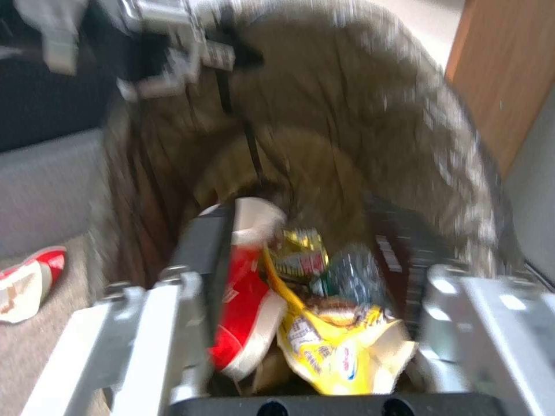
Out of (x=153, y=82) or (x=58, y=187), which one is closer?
(x=153, y=82)

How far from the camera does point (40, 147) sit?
0.574 metres

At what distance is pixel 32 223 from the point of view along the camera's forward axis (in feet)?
1.945

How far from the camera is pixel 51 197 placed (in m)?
0.585

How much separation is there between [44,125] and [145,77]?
0.562 metres

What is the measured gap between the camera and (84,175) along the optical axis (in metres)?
0.589

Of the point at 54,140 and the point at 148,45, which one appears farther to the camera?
the point at 54,140

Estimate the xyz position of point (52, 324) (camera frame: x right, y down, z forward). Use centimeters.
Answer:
(-40.9, 15.7, 50.3)

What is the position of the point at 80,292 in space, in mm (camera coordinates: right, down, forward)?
(-385, 122, 541)

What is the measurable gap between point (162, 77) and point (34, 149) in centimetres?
57.1

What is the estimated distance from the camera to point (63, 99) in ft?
1.864

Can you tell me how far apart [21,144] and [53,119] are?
75 mm

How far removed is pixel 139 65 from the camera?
0.565 ft

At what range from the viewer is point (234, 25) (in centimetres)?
20.3

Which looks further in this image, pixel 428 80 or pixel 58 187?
pixel 58 187

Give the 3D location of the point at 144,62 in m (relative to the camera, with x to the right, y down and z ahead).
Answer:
(-0.084, -0.069, 0.175)

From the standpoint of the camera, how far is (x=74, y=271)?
1.860 feet

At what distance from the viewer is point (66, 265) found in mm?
575

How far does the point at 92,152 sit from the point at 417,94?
61.1cm

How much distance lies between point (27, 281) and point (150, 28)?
1.854 feet

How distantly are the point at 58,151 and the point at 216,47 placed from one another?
537 millimetres
